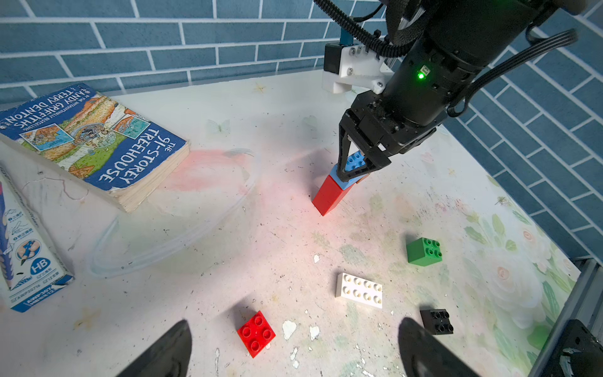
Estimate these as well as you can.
What distance along the pointing axis separates the jaws from the book at (97, 142), in centimetres? Reply in plain English.
=> 23.8cm or so.
Tell me how to nudge the arm so it's aiming right at the book at (97, 142). [centimetres] Reply in plain English.
=> Just 27.6cm to the left and 2.5cm up.
